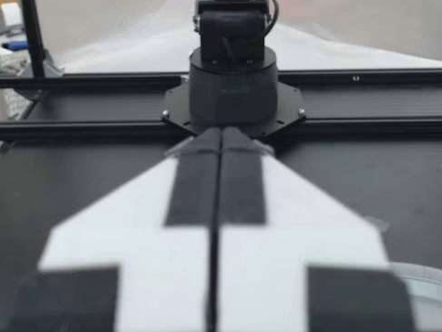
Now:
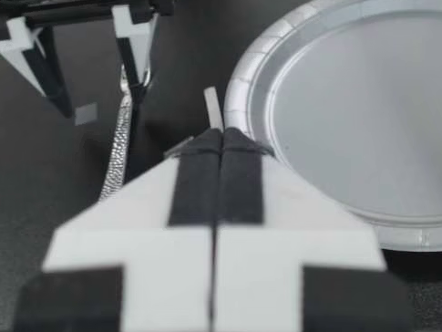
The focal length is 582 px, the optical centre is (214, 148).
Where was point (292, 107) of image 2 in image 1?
out of view
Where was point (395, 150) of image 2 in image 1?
out of view
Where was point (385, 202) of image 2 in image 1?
out of view
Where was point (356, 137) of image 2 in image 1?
out of view
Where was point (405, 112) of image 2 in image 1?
out of view
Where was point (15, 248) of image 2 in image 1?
out of view
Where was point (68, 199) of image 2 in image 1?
out of view
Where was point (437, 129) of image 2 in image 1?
out of view
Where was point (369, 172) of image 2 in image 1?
out of view
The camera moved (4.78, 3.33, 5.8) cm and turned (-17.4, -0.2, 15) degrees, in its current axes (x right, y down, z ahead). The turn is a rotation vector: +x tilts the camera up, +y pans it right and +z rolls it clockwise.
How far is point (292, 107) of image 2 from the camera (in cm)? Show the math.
Match in image 1: out of view, so can't triangulate
Depth by eye ≈ 43.9 cm
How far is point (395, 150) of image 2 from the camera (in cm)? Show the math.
Match in image 1: out of view, so can't triangulate
Depth by eye ≈ 39.0 cm
